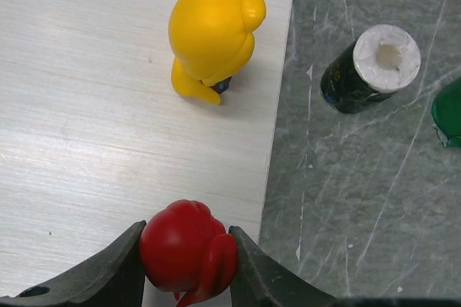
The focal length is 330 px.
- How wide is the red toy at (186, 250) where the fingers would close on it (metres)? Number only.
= 0.034
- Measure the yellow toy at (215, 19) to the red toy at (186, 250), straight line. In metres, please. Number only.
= 0.085
